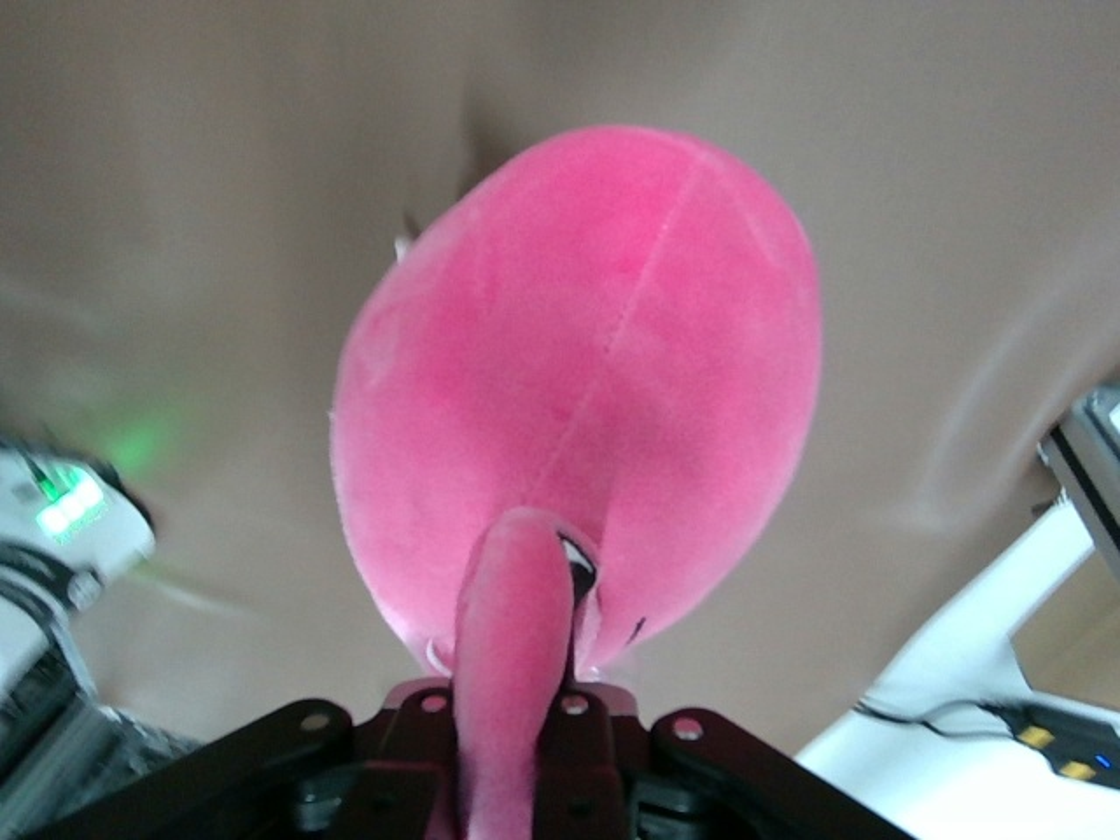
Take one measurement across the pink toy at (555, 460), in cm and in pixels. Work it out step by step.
True size: about 14.3 cm
Edge pixels: (361, 311), (715, 583)
Apparent size = sqrt((715 - 361)^2 + (583 - 311)^2) = 446 px
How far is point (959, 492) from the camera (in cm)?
60.4
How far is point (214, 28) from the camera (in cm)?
47.4
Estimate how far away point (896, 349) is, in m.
0.522
